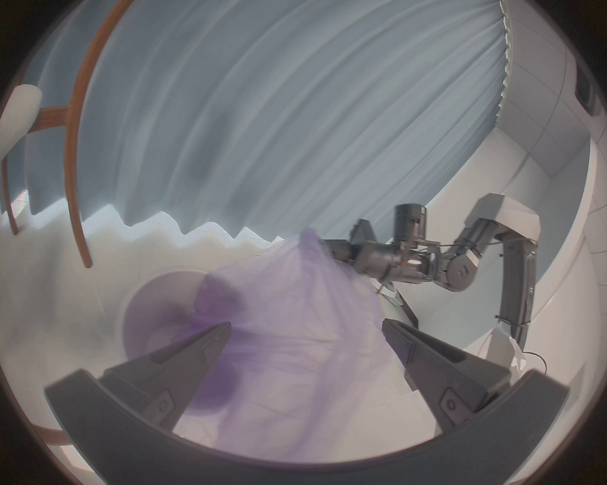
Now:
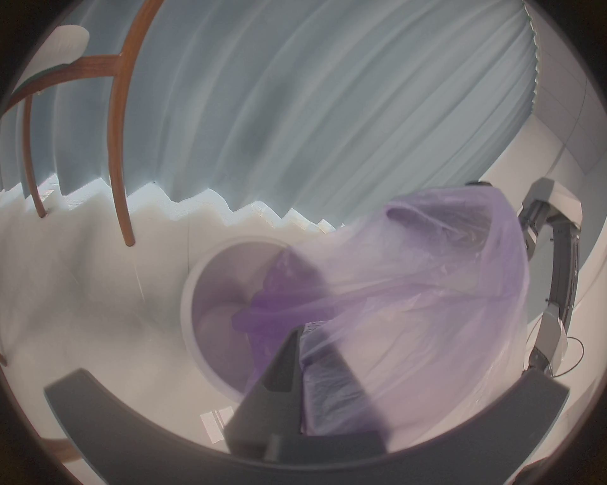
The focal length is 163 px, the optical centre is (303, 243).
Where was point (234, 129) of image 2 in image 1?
[183, 155]
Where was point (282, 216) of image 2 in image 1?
[234, 236]
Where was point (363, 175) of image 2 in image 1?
[312, 195]
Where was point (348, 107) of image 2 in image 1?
[292, 131]
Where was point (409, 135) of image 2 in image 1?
[359, 155]
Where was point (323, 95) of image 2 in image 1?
[267, 121]
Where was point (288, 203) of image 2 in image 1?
[239, 223]
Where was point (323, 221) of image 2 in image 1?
[278, 238]
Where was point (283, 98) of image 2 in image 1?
[224, 127]
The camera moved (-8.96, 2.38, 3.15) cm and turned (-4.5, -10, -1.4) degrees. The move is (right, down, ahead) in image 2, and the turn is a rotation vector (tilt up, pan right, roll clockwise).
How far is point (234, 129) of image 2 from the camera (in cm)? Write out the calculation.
Match in image 1: (183, 155)
Lens distortion: too large to triangulate
Estimated depth ≈ 39.8 cm
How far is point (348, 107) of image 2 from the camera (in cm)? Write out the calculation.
Match in image 1: (292, 131)
Lens distortion: too large to triangulate
Estimated depth ≈ 42.3 cm
